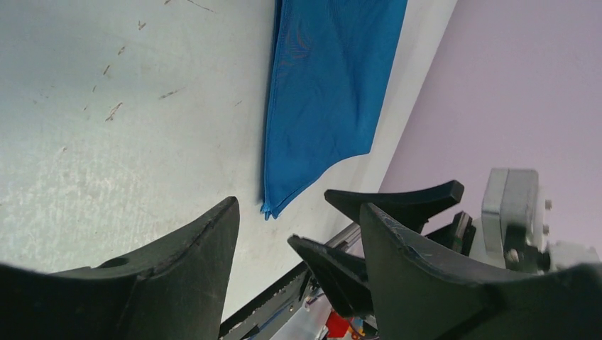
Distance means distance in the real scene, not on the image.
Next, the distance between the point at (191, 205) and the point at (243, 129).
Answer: 70 millimetres.
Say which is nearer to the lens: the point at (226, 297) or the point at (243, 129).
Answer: The point at (243, 129).
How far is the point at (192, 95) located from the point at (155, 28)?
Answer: 43 millimetres.
